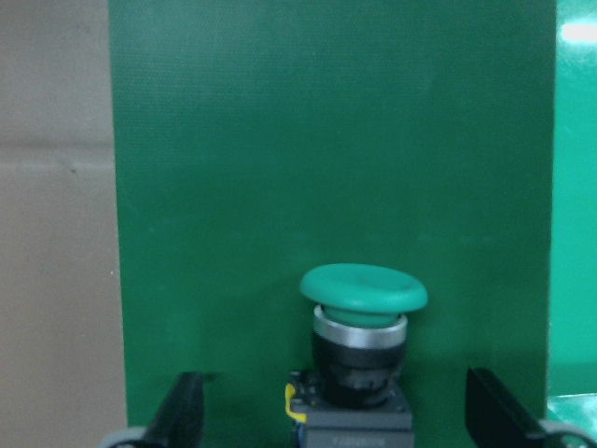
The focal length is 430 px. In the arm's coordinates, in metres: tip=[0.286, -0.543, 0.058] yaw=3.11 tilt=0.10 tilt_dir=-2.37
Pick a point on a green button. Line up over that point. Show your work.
Green button: pixel (363, 309)
Where the gripper would land: (333, 383)
Error right in the picture: about 0.006 m
Error up in the picture: about 0.033 m
Picture right, in the arm's axes = (cos(yaw), sin(yaw)) = (cos(3.11), sin(3.11)) = (-1.000, 0.032)
Picture up, in the arm's axes = (-sin(yaw), cos(yaw)) = (-0.032, -1.000)
Move = error right * picture right + error up * picture up = 0.006 * (-1.000, 0.032) + 0.033 * (-0.032, -1.000) = (-0.007, -0.033) m
Target = tip + move = (0.286, -0.543) + (-0.007, -0.033) = (0.279, -0.576) m
Distance to move = sqrt((-0.007)^2 + (-0.033)^2) = 0.034 m
Lined up to begin with (within 0.02 m)? 0.034 >= 0.02, so no
